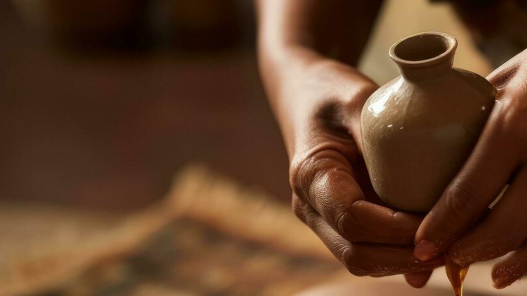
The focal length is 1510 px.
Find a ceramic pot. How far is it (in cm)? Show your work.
Location: (424, 123)
Edges: (398, 208), (447, 34)
Span in pixels = sqrt((447 - 398)^2 + (208 - 34)^2) = 181 px
Actual span: about 9.9 cm
Depth = focal length * actual span / span in pixels = 1510 * 9.9 / 181 = 82.6 cm
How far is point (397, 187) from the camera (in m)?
0.837
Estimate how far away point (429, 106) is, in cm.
81.7
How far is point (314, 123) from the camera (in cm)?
92.8
